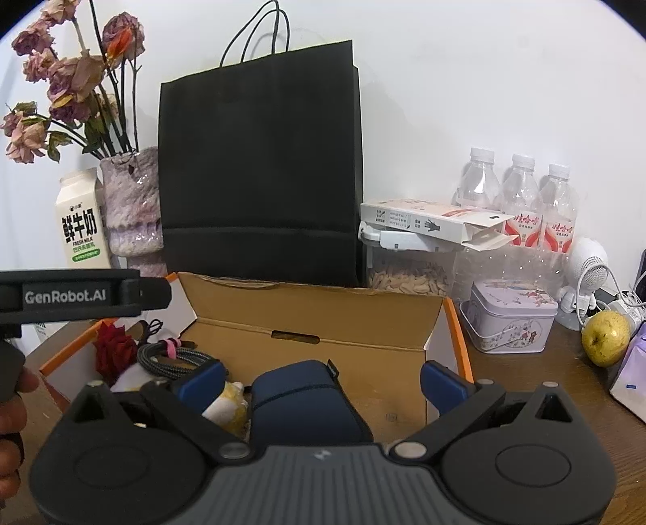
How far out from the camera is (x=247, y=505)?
0.129ft

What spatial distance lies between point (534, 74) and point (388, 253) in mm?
351

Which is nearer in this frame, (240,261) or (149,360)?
(149,360)

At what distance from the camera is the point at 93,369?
217 mm

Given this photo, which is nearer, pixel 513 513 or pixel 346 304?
pixel 513 513

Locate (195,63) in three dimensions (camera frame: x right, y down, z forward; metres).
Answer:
(-0.201, -0.358, 0.337)

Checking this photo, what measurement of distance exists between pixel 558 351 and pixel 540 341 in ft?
0.134

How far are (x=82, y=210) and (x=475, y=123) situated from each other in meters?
0.555

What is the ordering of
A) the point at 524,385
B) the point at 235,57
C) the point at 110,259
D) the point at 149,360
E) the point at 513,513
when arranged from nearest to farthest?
the point at 513,513
the point at 149,360
the point at 524,385
the point at 235,57
the point at 110,259

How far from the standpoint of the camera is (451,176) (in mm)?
357

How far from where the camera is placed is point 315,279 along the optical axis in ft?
1.067

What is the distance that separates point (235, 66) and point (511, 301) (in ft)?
1.313

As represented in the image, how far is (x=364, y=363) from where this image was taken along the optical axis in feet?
0.991

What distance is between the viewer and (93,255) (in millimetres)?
346

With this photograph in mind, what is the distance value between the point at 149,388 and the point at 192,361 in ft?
0.725

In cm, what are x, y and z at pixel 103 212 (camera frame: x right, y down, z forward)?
(-31.8, -11.4, 33.8)

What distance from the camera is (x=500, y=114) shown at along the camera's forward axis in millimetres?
299

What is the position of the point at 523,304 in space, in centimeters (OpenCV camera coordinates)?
(22.1, 1.5, 27.8)

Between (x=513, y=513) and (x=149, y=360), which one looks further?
(x=149, y=360)

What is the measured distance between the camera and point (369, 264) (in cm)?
32.8

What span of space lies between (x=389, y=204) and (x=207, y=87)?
25.1 centimetres

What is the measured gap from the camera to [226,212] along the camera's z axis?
32.1 centimetres

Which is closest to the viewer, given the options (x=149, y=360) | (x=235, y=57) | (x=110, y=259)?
(x=149, y=360)
